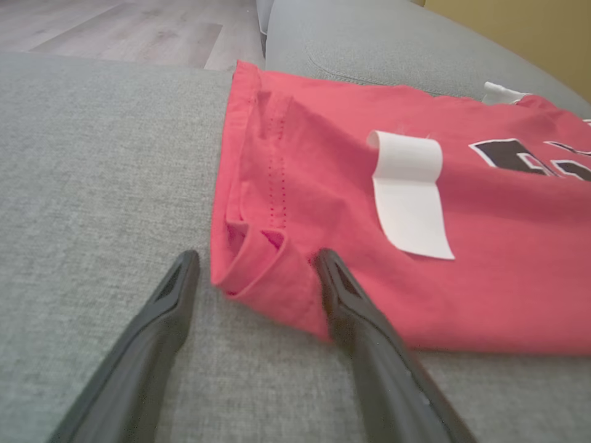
**Determine whether the yellow wall at (540,37) is located at a distance greater than 60 cm from the camera. (Y/N)**
Y

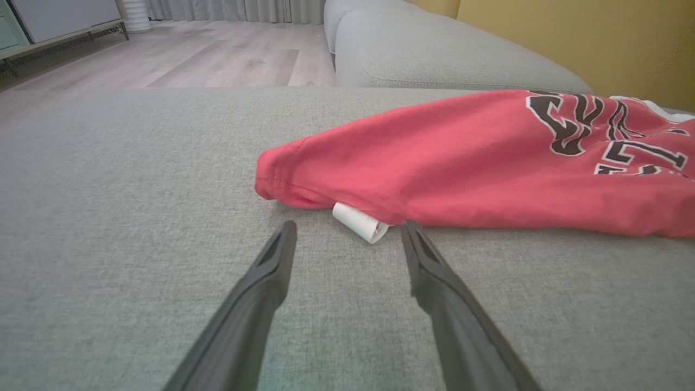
**Determine whether the rolled white tag at (360,221) is located at a distance greater than 30 cm from the camera. (Y/N)**
N

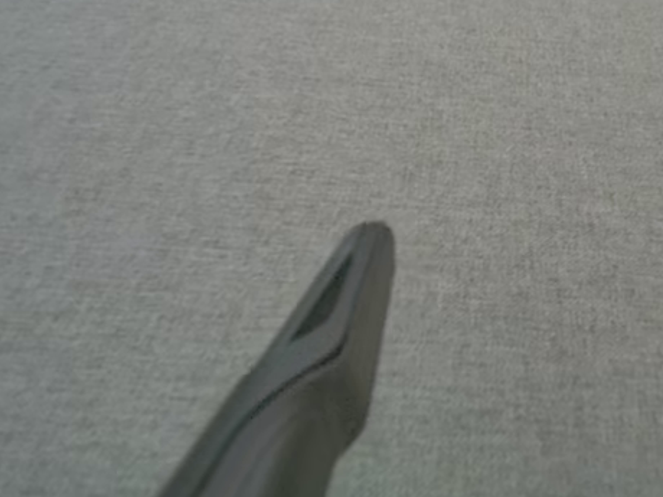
**Determine whether point (228,140) is located at a distance greater than 8 cm from the camera. (Y/N)**
Y

